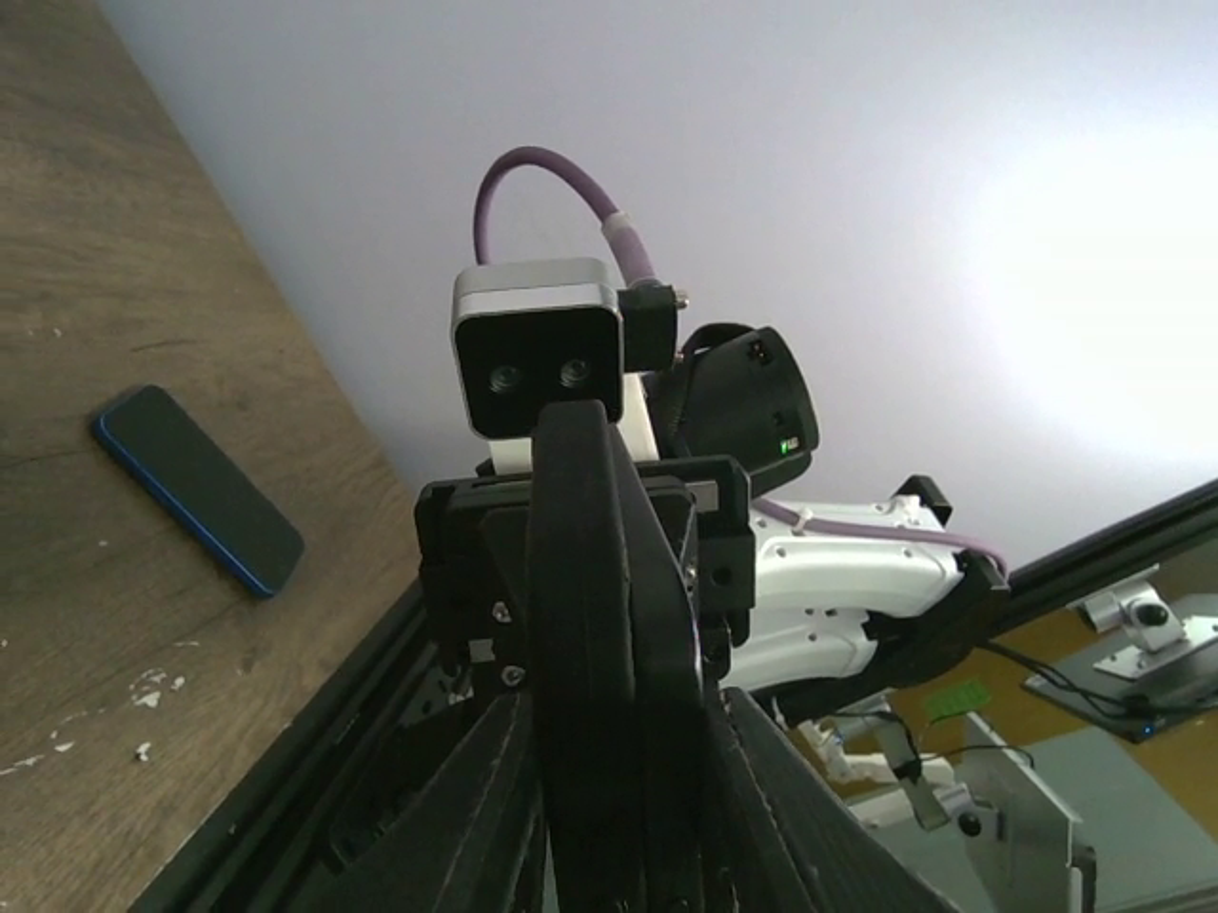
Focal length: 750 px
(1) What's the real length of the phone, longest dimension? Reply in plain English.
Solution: Tip to tip, the phone measures about 148 mm.
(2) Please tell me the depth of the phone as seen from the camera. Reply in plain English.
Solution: Along the camera's viewing axis, the phone is 444 mm out.
